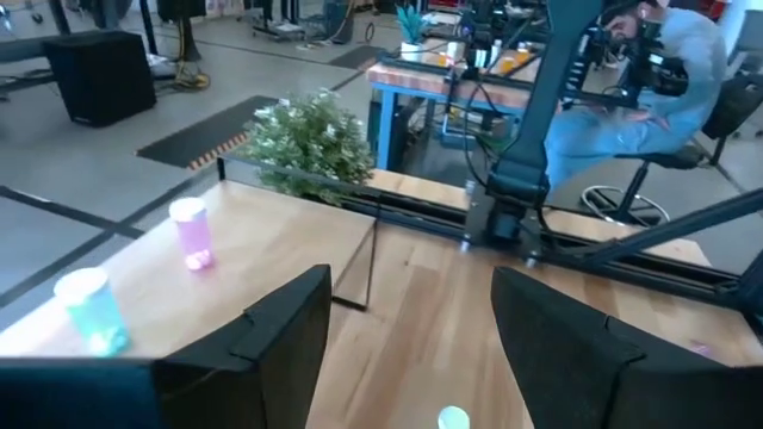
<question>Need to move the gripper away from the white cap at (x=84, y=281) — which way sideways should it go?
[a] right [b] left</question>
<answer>a</answer>
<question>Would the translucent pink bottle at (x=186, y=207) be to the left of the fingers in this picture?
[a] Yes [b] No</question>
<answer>a</answer>
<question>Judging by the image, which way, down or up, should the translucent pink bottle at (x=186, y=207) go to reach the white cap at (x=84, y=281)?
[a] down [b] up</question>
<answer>a</answer>
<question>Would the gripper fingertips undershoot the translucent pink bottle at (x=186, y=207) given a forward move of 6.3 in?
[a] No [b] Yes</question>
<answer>b</answer>
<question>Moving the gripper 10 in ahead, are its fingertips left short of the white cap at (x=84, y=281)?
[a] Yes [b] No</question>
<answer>b</answer>
